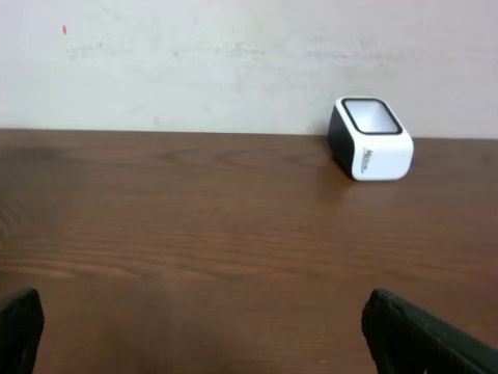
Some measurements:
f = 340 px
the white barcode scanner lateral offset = 0.228 m to the right
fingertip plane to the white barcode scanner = 0.362 m
